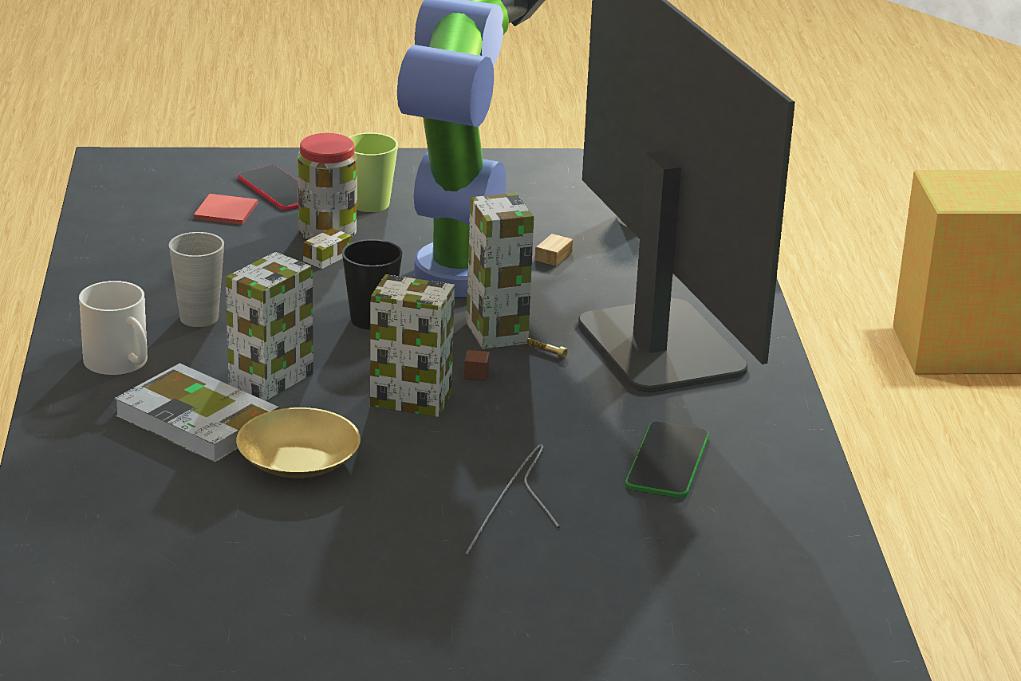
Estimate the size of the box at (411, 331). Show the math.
Actual size ≈ 17.2 cm
Opposite edges: (409, 411), (413, 278)
Size in pixels = sqrt((413 - 409)^2 + (411 - 278)^2) = 133 px
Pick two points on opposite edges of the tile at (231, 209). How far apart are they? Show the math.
Actual size ≈ 7.7 cm
Opposite edges: (200, 206), (250, 212)
Size in pixels = sqrt((250 - 200)^2 + (212 - 206)^2) = 50 px
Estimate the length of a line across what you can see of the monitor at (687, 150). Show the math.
Actual size ≈ 48.3 cm
Opposite edges: (674, 387), (695, 22)
Size in pixels = sqrt((695 - 674)^2 + (387 - 22)^2) = 366 px
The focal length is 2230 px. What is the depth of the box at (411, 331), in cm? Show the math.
Depth = focal length * actual size / size in pixels = 2230 * 17.2 / 133 = 288.4 cm
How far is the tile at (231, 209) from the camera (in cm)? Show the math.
Depth = focal length * actual size / size in pixels = 2230 * 7.7 / 50 = 343.4 cm
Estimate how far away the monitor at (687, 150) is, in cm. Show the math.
Depth = focal length * actual size / size in pixels = 2230 * 48.3 / 366 = 294.3 cm
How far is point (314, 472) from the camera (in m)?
2.665
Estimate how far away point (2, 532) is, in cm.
257.9
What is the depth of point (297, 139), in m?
5.443
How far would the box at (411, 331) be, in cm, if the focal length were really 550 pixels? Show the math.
Depth = focal length * actual size / size in pixels = 550 * 17.2 / 133 = 71.1 cm
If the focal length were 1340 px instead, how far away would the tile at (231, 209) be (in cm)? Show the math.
Depth = focal length * actual size / size in pixels = 1340 * 7.7 / 50 = 206.4 cm
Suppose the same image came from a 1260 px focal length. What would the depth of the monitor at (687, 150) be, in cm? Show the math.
Depth = focal length * actual size / size in pixels = 1260 * 48.3 / 366 = 166.3 cm
